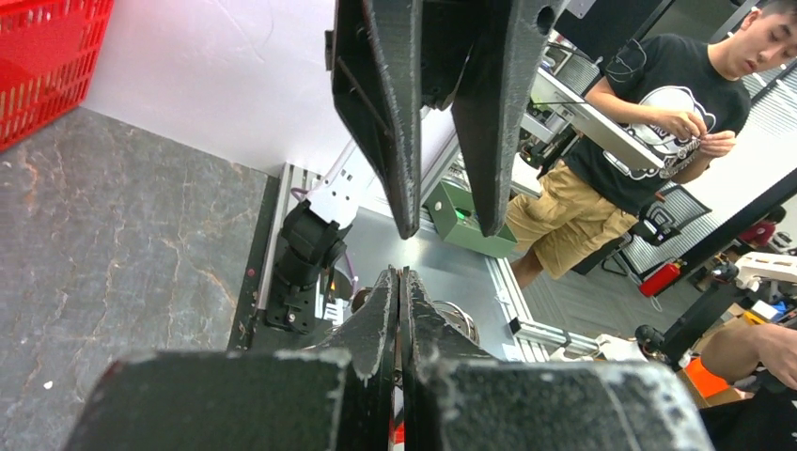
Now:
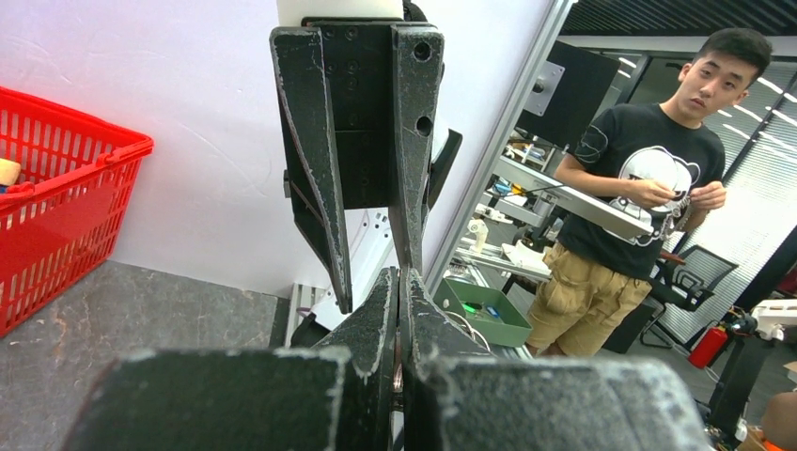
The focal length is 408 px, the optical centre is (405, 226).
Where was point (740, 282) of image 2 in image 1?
[707, 226]
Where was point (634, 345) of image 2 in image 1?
[596, 268]
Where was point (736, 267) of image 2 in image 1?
[709, 212]
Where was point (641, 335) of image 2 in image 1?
[603, 261]
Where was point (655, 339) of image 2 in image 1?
[615, 266]
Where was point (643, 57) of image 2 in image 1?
out of view
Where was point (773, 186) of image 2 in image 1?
[771, 138]
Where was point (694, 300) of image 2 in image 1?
[660, 236]
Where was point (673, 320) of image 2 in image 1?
[635, 252]
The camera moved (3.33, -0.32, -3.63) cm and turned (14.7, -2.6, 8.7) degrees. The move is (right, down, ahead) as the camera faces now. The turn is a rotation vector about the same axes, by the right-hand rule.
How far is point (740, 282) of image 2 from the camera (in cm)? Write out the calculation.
In image 1: (707, 226)
Lens distortion: small
With the camera's turn undone = (707, 226) rotated by (-14.7, 2.6, -8.7) degrees = (747, 284)
Shift in x = 747 − 740 = 7 px, too small to triangulate
Depth by eye ≈ 342.8 cm
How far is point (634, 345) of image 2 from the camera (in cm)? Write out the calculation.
In image 1: (596, 268)
Lens distortion: small
With the camera's turn undone = (596, 268) rotated by (-14.7, 2.6, -8.7) degrees = (643, 347)
Shift in x = 643 − 634 = 9 px, too small to triangulate
Depth by eye ≈ 331.0 cm
